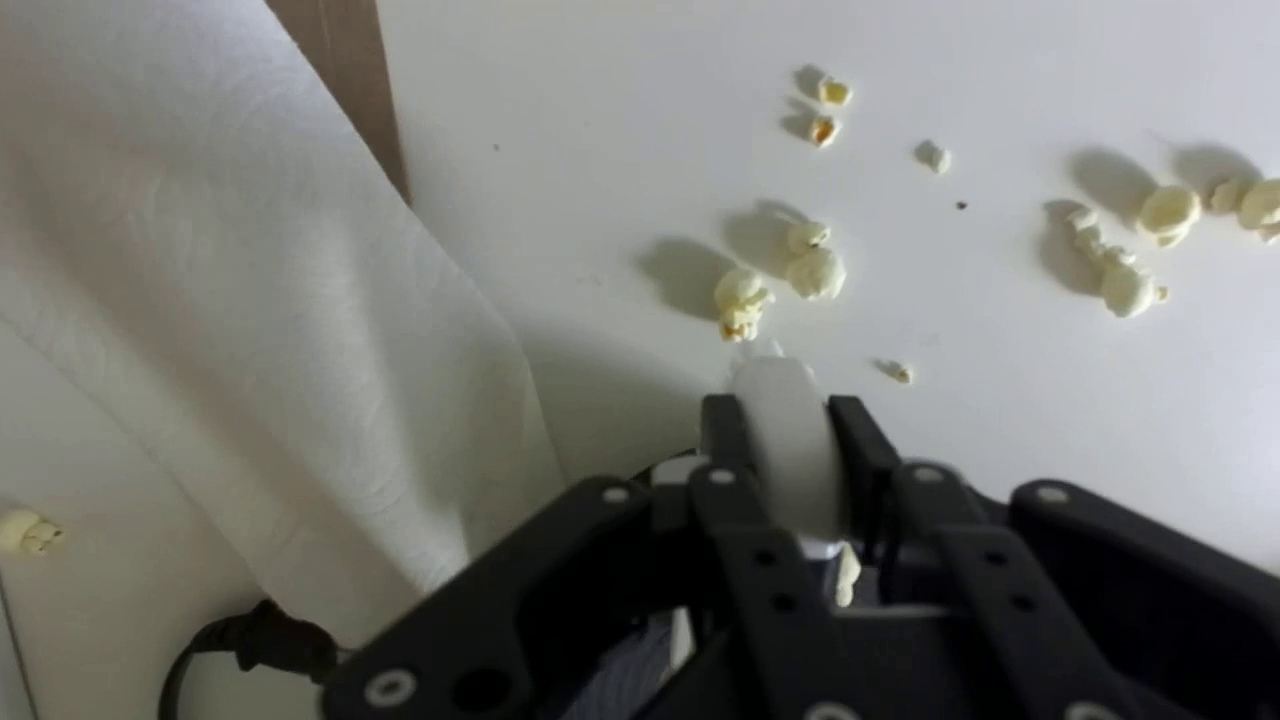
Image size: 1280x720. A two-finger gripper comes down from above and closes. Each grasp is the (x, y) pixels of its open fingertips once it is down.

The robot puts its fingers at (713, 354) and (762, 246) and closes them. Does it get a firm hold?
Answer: Yes

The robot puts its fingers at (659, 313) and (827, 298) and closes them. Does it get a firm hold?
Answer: No

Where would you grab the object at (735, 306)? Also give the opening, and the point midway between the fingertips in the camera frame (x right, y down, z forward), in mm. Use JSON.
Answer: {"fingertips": [[718, 374], [769, 228]], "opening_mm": 51, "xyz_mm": [32, -19, 240]}

